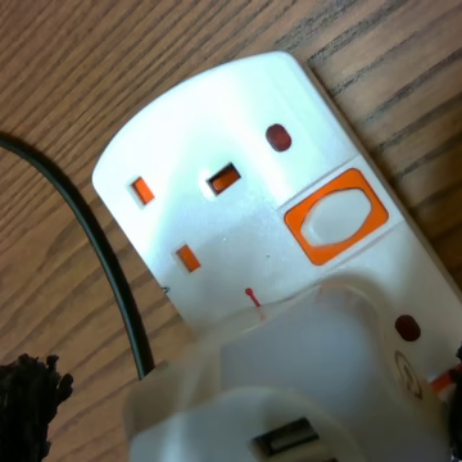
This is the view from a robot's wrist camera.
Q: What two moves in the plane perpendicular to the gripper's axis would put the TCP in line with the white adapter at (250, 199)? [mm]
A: left 1 mm, up 35 mm
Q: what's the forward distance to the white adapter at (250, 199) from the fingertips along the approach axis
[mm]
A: 25 mm
